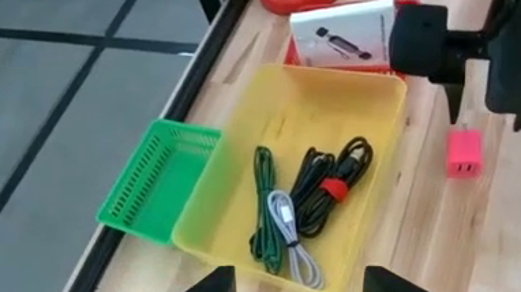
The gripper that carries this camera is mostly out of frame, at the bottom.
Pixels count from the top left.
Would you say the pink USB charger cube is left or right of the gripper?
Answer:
Right
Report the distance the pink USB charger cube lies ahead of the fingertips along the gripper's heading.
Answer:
36.4 cm
